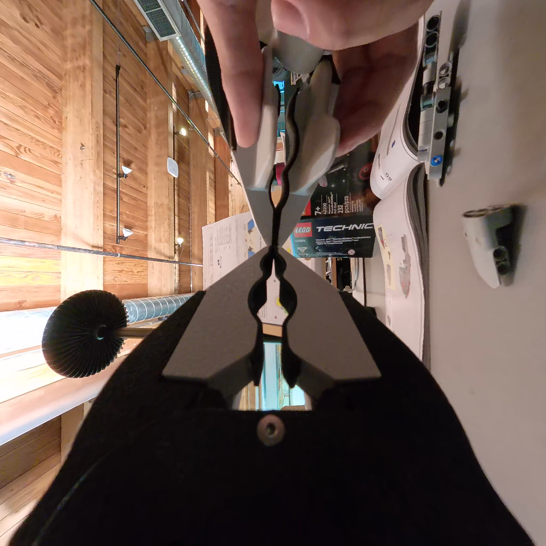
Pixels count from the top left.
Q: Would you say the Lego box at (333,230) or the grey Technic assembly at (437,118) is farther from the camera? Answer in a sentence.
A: Comparing the Lego box at (333,230) with the grey Technic assembly at (437,118), the object at greater depth is the Lego box.
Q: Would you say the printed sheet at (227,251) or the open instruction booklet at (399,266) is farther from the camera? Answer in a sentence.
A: Comparing the printed sheet at (227,251) with the open instruction booklet at (399,266), the object at greater depth is the printed sheet.
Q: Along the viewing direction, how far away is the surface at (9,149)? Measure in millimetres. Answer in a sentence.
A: The camera is separated from the surface at (9,149) by 2011 millimetres.
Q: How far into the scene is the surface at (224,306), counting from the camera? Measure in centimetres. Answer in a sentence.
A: The estimated depth of the surface at (224,306) from the camera is 8.9 centimetres.
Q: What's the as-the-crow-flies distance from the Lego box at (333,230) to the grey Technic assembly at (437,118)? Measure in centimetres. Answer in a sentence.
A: The straight-line distance between the Lego box at (333,230) and the grey Technic assembly at (437,118) is 22.2 centimetres.
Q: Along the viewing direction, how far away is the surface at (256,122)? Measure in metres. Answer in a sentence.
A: The estimated depth of the surface at (256,122) from the camera is 0.113 metres.
